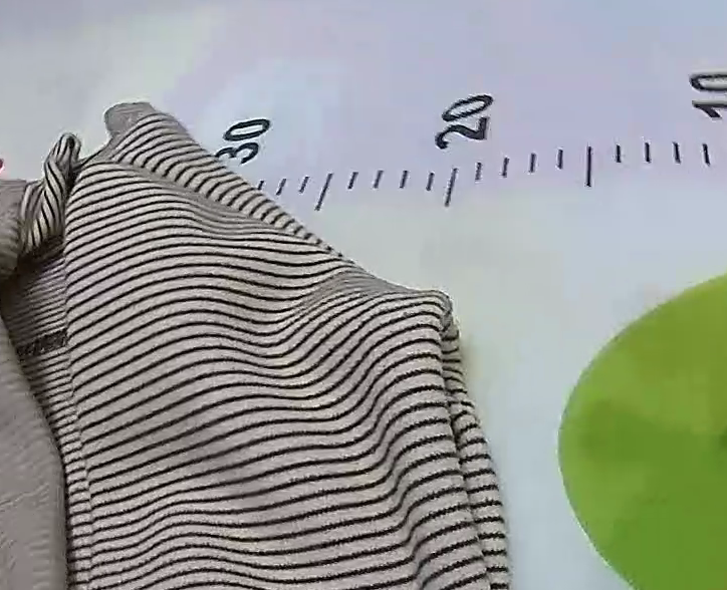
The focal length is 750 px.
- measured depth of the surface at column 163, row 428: 15.8 cm.
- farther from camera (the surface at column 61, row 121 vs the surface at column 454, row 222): The surface at column 61, row 121.
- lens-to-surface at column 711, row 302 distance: 17.0 cm.
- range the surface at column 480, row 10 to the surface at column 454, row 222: 15.0 cm.
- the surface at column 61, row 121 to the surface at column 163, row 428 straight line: 30.2 cm.
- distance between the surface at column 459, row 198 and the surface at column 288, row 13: 19.8 cm.
